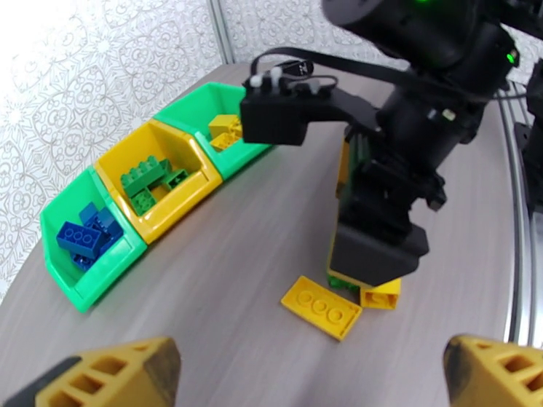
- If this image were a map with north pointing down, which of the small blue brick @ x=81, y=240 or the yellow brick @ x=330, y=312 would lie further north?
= the yellow brick
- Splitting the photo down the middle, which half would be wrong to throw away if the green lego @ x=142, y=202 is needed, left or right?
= left
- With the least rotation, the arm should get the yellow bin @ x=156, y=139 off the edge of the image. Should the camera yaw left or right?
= right
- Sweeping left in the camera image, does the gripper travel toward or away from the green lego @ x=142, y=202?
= toward
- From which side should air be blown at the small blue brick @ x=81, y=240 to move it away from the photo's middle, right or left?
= right
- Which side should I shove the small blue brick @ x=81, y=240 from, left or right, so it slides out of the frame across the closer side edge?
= right
